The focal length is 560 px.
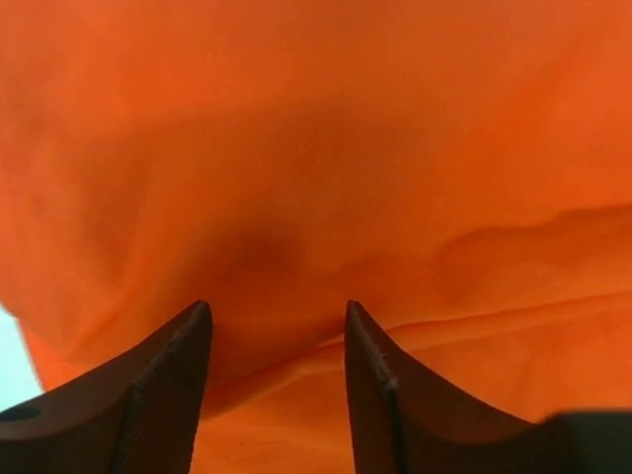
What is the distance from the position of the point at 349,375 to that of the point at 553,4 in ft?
0.402

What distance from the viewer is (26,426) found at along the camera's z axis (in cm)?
6.4

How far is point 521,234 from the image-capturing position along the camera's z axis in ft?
0.604

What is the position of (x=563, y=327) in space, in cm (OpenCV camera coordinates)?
(8.5, 3.1, 19.3)

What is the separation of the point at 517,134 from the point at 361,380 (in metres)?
0.109

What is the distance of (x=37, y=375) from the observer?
176 millimetres

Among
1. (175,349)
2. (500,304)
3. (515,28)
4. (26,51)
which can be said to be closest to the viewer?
(175,349)

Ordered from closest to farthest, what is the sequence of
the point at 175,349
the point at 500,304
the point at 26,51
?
the point at 175,349, the point at 26,51, the point at 500,304

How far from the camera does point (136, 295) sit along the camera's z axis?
0.523 feet

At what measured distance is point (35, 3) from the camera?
0.141m

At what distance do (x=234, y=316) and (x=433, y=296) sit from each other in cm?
6.5

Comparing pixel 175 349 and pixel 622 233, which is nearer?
pixel 175 349

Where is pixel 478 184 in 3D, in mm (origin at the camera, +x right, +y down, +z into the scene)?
(52, -17, 179)

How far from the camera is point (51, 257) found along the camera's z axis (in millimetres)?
155

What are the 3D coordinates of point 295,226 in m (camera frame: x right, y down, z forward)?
(-0.006, -0.003, 0.166)

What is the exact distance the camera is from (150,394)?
8.6 cm

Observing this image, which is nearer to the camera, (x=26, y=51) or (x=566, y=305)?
(x=26, y=51)

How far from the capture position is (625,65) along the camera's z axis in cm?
17.3

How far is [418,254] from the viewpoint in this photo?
0.180 meters

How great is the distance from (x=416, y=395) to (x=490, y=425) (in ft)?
0.055

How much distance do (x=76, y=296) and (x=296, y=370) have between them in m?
0.072

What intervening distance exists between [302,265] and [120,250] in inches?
2.12

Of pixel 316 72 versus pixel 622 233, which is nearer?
pixel 316 72
